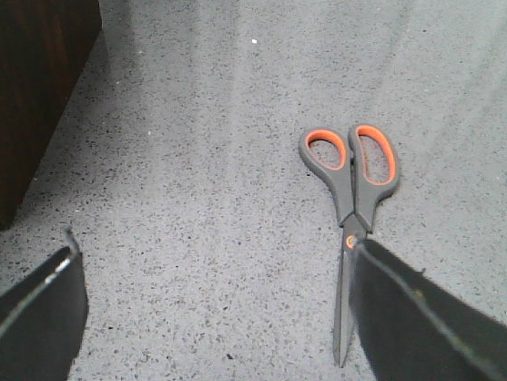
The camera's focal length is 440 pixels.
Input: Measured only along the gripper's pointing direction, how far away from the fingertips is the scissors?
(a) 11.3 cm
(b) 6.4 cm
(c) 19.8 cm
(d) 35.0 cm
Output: c
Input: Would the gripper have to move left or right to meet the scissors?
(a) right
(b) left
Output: a
